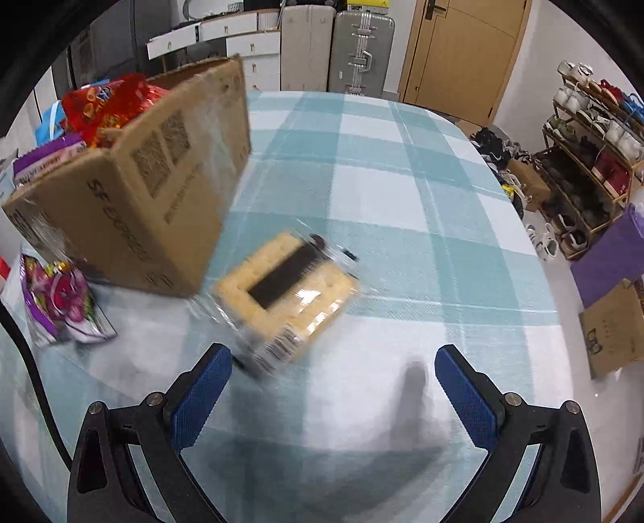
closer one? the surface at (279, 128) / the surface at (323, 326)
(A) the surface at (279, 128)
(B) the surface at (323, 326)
(B)
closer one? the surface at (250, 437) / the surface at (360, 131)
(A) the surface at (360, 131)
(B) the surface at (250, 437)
(B)
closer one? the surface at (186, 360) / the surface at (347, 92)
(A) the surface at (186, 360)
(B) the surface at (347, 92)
(A)
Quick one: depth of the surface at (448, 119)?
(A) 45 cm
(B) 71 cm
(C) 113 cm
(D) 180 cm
(D)
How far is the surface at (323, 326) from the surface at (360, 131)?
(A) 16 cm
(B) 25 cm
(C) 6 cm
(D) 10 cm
(B)
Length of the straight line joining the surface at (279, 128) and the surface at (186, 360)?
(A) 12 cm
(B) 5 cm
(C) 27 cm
(C)
